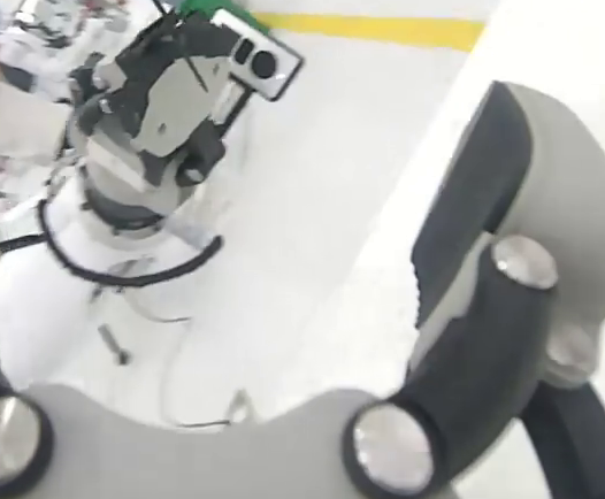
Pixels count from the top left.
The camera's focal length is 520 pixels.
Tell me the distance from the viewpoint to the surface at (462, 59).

Estimated at 1.48 metres.

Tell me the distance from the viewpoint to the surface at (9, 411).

Estimated at 0.06 metres.

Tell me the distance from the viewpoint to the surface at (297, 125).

Estimated at 2.05 metres.

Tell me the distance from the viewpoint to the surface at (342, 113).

Estimated at 1.85 metres.

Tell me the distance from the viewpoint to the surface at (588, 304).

Estimated at 0.09 metres.

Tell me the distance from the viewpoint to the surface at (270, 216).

Estimated at 1.97 metres.

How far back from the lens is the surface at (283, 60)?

0.31 metres from the camera.

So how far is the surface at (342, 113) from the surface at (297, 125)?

I'd say 0.26 metres.

